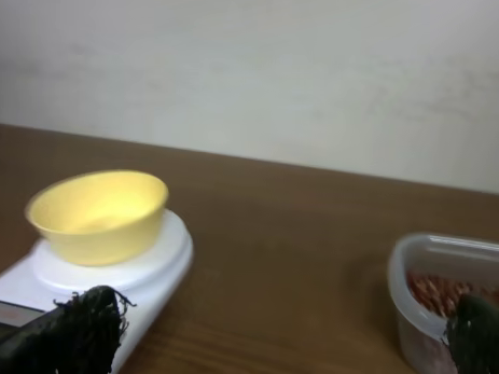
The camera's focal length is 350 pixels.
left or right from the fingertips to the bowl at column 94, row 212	left
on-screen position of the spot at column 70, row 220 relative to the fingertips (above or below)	above
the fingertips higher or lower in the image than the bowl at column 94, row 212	lower
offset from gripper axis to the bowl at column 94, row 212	left 21.4 centimetres / down 12.0 centimetres
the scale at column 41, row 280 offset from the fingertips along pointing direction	16.7 centimetres
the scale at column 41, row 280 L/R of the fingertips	left
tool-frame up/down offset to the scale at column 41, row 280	down 13.7 centimetres
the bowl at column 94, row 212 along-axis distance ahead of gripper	25.7 centimetres
